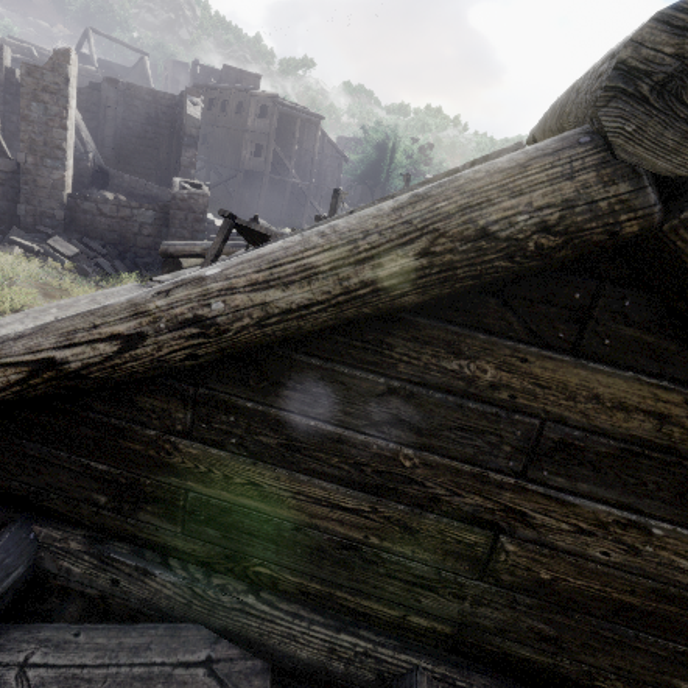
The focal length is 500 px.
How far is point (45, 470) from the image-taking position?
271 cm

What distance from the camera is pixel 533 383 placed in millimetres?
1952

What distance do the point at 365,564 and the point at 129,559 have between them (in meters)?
1.26

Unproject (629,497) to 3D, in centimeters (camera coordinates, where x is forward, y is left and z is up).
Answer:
(204, -118, -63)

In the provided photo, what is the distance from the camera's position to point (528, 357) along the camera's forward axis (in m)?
1.92

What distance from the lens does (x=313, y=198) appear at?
150 ft

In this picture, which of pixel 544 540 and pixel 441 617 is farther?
pixel 441 617

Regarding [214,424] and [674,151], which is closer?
[674,151]

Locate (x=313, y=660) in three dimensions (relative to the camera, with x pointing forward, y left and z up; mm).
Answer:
(2533, 147, -1568)

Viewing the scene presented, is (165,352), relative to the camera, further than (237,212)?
No

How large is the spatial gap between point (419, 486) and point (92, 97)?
3833 cm

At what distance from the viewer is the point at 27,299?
12.8 meters

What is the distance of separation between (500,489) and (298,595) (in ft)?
4.09

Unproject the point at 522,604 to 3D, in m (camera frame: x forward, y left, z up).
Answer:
(2.37, -0.84, -1.23)

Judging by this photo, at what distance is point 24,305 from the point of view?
42.1 ft

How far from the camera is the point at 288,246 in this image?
188cm

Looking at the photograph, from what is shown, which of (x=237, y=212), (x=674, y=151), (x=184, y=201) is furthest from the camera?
(x=237, y=212)

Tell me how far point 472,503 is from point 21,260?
17.2m

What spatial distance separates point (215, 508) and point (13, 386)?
1.10m

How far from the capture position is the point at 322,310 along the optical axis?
1.84 metres

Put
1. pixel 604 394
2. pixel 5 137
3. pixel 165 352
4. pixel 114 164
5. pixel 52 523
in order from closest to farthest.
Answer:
1. pixel 604 394
2. pixel 165 352
3. pixel 52 523
4. pixel 5 137
5. pixel 114 164

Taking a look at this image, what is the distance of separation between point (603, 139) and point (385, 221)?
2.29 ft

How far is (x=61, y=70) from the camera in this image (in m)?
15.8
